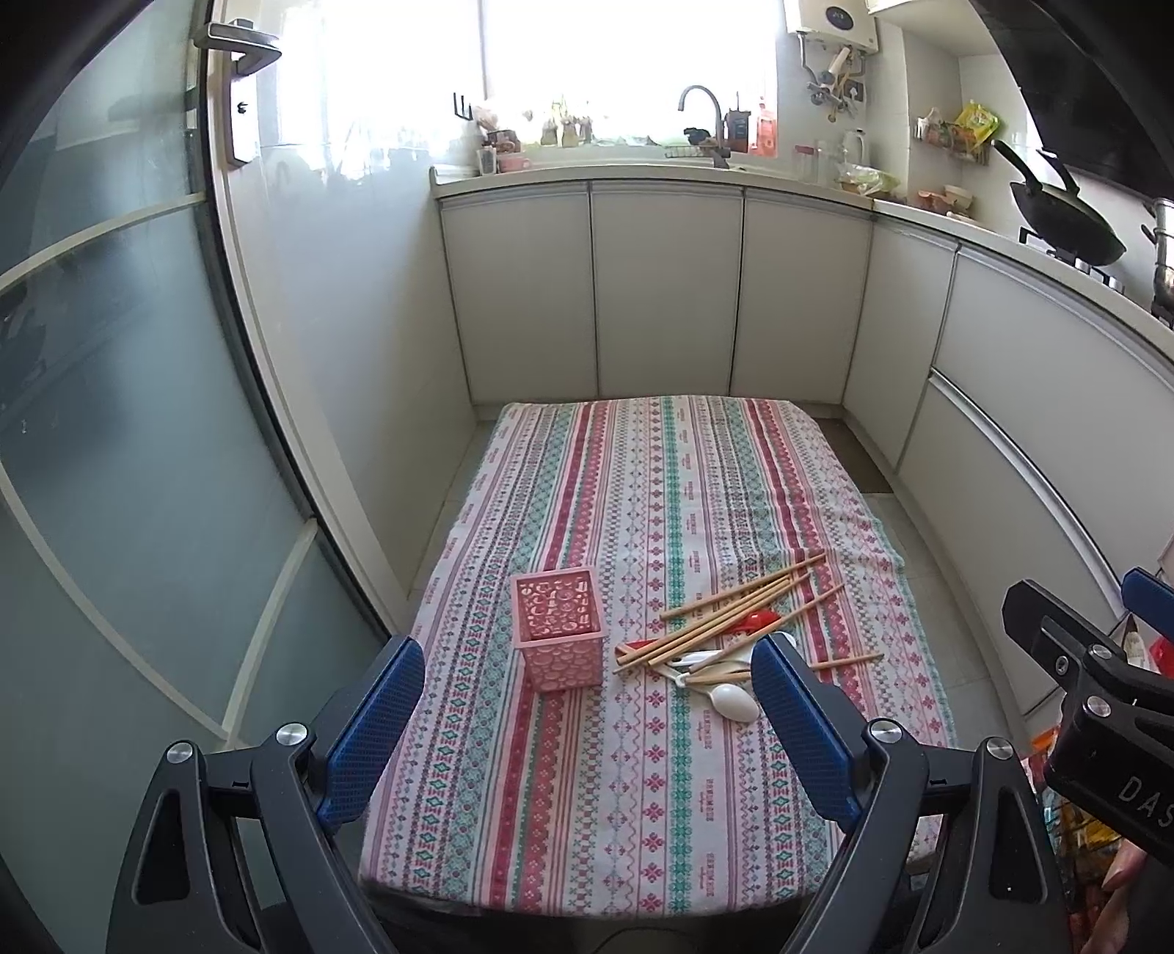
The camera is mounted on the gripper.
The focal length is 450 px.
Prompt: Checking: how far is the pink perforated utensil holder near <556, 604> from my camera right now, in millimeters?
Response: 418 mm

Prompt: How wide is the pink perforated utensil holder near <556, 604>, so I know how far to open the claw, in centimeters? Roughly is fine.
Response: 8 cm

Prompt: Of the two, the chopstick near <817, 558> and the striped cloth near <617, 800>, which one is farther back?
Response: the chopstick

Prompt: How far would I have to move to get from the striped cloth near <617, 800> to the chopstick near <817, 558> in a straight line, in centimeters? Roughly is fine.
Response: 38 cm

